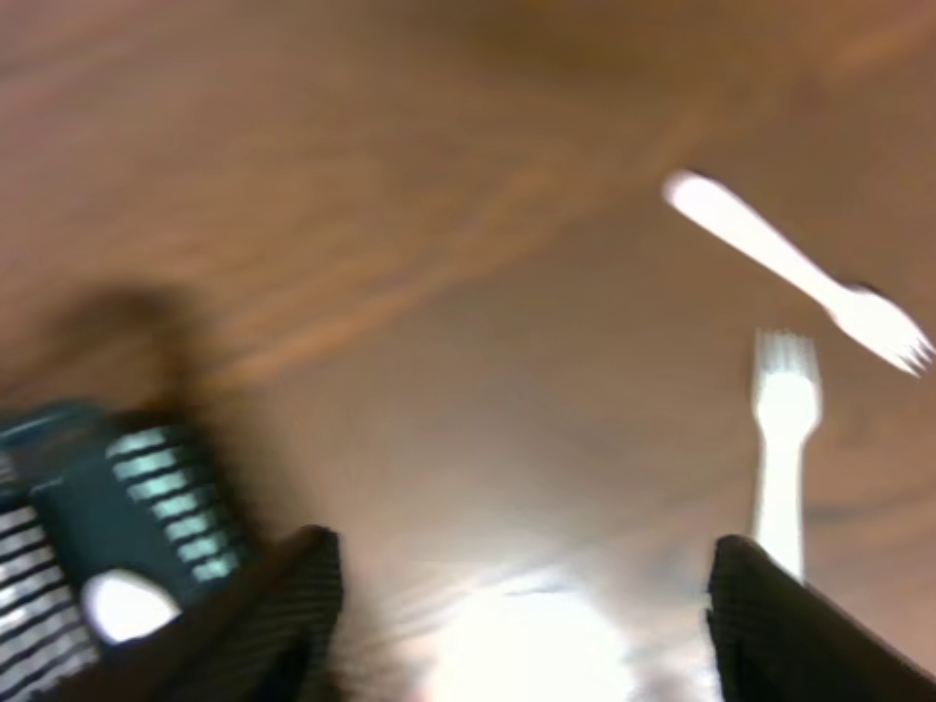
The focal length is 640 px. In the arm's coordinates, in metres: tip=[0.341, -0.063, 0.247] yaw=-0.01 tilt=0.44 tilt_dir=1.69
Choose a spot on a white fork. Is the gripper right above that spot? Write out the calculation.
White fork: at (866, 314)
Spot straight below the gripper: (550, 416)
Gap right in the image ~ 0.170 m
Gap up in the image ~ 0.058 m
Image right, in the arm's axes = (cos(yaw), sin(yaw)) = (cos(-0.01), sin(-0.01)) = (1.000, -0.010)
Image up, in the arm's axes = (-sin(yaw), cos(yaw)) = (0.010, 1.000)
Move = gap right * image right + gap up * image up = 0.170 * (1.000, -0.010) + 0.058 * (0.010, 1.000) = (0.171, 0.056) m
New position = tip + move = (0.341, -0.063) + (0.171, 0.056) = (0.512, -0.007) m
Distance to move = sqrt(0.171**2 + 0.056**2) = 0.180 m
Lined up (within 0.02 m)? 0.180 >= 0.02, so no
